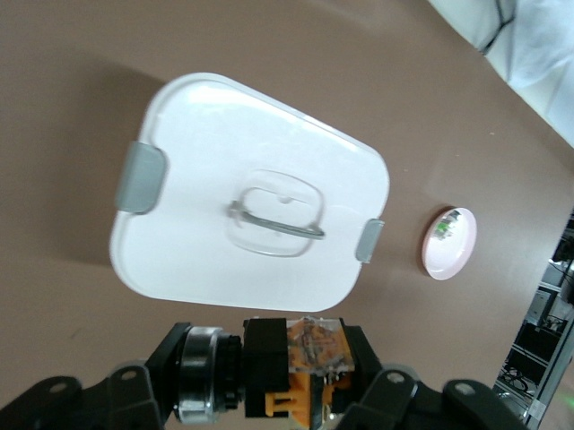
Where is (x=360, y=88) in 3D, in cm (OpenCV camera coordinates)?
(12.4, -22.7, 60.3)

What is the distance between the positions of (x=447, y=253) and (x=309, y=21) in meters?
0.615

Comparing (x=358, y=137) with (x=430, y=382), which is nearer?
(x=358, y=137)

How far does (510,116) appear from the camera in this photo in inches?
33.65

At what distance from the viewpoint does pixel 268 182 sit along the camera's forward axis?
0.393 metres

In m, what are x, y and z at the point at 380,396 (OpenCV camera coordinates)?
(0.027, 0.052, 0.101)

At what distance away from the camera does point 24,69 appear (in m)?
0.374

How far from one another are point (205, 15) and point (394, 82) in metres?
0.355

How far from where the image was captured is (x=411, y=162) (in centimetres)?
71.6

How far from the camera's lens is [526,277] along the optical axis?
3.741 feet

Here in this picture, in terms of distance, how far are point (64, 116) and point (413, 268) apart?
73.0 centimetres

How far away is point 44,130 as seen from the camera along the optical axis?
1.300 ft

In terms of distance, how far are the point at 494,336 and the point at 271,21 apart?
1.169 m

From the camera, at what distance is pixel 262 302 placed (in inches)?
16.99

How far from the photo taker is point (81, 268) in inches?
17.88

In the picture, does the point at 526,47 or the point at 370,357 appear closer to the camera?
the point at 370,357

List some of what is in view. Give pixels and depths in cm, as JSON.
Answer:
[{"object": "orange switch", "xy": [300, 367], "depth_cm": 12.2}]

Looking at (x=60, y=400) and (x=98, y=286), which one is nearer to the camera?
(x=60, y=400)
